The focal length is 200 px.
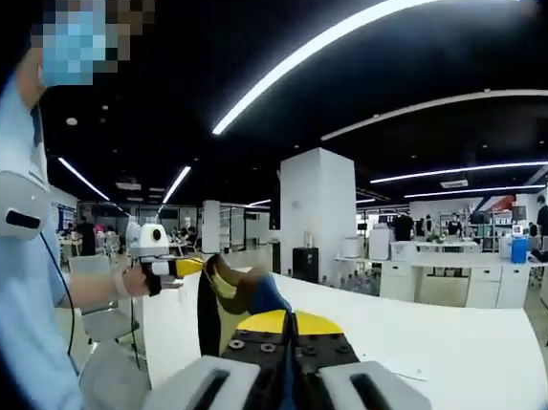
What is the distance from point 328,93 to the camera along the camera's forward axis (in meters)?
2.123

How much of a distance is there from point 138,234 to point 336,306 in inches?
38.43

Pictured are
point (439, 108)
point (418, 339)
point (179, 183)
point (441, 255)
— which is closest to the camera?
point (418, 339)

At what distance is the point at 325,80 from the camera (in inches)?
75.40

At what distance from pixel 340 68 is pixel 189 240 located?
17.581 feet

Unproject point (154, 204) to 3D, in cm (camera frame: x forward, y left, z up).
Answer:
(595.6, 403.1, 8.5)

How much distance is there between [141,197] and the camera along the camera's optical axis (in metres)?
5.772

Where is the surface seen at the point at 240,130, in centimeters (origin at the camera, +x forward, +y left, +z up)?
(304.4, 54.2, 119.2)

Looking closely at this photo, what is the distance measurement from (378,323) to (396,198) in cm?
584.5

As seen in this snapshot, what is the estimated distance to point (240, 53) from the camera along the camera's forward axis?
1553mm

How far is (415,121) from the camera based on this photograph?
7.700ft

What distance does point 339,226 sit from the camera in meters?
3.161

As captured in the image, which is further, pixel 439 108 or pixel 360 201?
pixel 360 201

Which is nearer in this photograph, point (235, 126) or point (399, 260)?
point (399, 260)

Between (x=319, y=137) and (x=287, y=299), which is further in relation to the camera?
(x=319, y=137)

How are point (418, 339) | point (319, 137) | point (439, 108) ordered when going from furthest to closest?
1. point (319, 137)
2. point (439, 108)
3. point (418, 339)

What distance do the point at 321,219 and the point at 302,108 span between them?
5.377ft

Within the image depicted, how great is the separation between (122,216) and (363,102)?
282.58 inches

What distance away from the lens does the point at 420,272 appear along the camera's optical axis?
208.9 cm

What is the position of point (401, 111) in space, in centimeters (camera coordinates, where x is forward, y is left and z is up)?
(210.2, -166.7, 129.3)

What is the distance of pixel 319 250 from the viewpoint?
9.577ft

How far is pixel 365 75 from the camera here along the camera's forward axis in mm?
1708

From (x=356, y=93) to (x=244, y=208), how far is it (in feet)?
15.567
